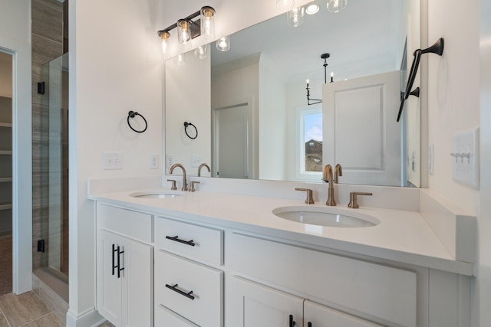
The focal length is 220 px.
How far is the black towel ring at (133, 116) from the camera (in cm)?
170.1
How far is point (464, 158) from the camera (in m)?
0.483
